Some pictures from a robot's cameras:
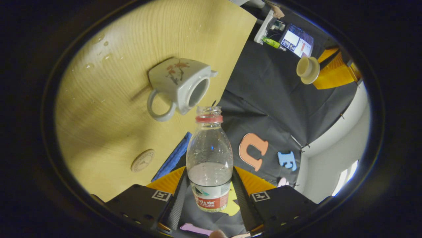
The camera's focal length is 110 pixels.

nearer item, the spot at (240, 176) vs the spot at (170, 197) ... spot at (170, 197)
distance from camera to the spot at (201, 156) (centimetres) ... 10.6
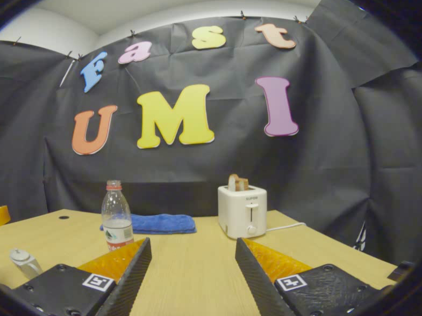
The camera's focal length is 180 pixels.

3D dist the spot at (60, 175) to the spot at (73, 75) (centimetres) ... 79.7
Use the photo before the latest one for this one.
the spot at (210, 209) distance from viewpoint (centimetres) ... 11.5
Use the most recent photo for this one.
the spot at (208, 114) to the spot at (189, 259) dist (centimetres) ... 63.0
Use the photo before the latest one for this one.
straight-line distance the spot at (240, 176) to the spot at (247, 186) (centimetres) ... 2.1
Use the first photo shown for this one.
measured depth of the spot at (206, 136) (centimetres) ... 10.9
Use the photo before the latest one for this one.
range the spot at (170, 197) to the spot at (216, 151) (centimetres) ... 6.6
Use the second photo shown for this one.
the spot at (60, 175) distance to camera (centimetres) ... 75.2
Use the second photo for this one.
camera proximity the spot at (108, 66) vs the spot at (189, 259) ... spot at (189, 259)
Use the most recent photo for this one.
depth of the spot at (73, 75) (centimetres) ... 82.8
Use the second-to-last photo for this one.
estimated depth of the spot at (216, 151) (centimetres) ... 10.6
